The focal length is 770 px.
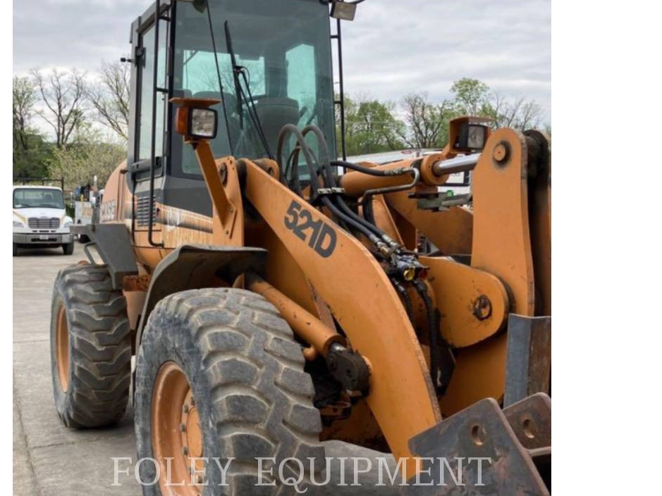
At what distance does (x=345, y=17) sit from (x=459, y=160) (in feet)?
5.57

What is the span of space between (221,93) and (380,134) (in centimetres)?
112

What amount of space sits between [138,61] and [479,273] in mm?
2898

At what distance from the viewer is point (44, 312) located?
35.9 ft

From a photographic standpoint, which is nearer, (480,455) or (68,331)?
(480,455)

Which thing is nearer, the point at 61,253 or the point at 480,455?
the point at 480,455

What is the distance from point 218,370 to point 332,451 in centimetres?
230

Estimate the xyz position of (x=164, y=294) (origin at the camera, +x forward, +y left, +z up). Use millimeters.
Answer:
(3454, 754, -208)

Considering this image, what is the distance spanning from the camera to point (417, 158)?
3431 millimetres

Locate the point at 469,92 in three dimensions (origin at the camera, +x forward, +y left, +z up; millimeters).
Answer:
(3526, -611, 688)

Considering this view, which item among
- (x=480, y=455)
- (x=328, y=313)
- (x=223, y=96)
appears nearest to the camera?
(x=480, y=455)

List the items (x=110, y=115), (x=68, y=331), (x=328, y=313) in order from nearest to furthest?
(x=328, y=313) → (x=68, y=331) → (x=110, y=115)

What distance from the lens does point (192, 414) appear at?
3015mm

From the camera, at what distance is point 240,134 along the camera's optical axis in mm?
3952

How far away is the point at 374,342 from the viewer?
9.14ft

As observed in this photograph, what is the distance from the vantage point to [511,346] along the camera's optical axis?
2384 mm

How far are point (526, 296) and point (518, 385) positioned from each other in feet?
1.42

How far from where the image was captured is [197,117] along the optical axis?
127 inches

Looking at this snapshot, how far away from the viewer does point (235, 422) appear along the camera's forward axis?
2.50 meters

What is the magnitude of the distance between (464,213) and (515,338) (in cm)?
151

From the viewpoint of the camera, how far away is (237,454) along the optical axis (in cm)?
247

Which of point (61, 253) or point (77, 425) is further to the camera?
point (61, 253)

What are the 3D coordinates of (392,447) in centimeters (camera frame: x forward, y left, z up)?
(272, -22, -71)
